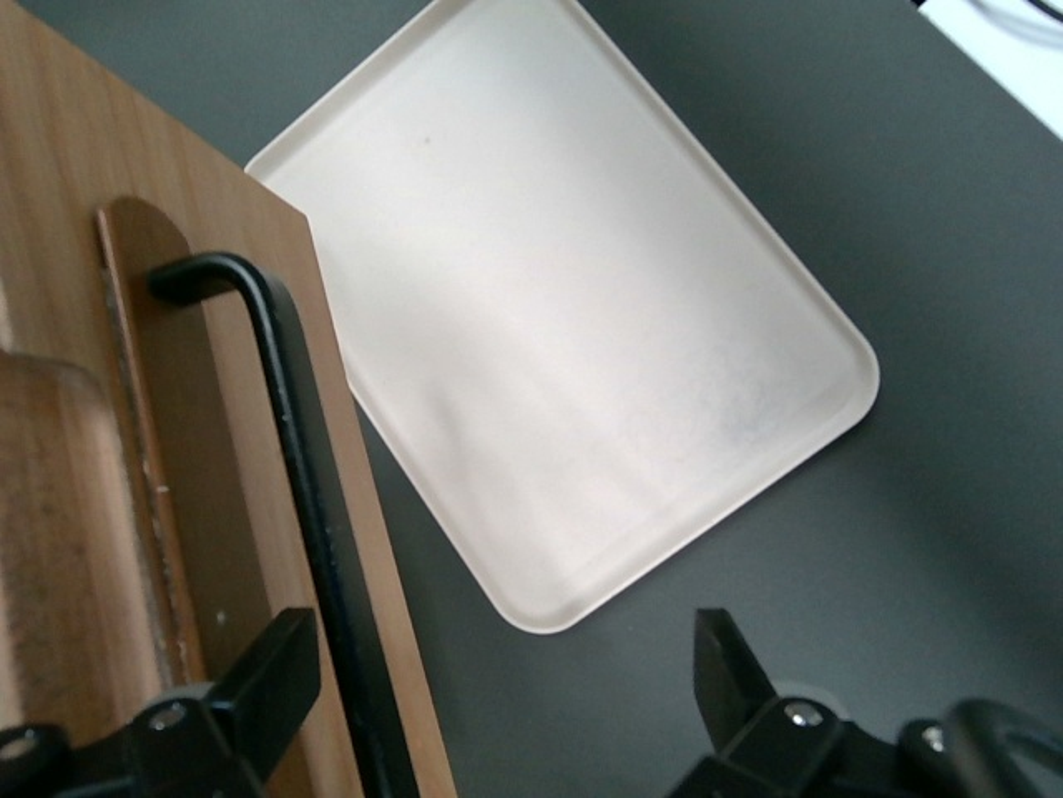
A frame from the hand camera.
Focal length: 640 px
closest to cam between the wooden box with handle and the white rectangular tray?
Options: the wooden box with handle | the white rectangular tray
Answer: the wooden box with handle
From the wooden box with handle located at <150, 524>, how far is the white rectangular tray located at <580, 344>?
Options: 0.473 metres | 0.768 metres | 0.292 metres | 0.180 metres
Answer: 0.292 metres
